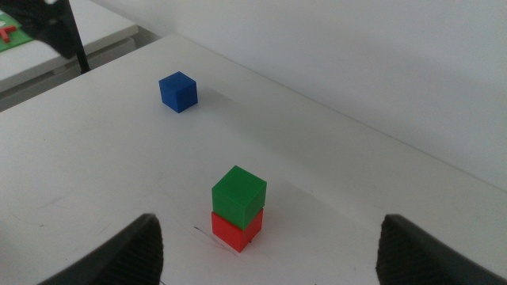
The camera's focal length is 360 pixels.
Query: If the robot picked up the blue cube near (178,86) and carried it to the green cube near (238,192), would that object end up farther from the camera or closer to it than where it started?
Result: closer
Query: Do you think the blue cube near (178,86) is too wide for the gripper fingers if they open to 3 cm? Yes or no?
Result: yes
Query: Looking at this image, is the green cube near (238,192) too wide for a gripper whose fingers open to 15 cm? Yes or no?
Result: no
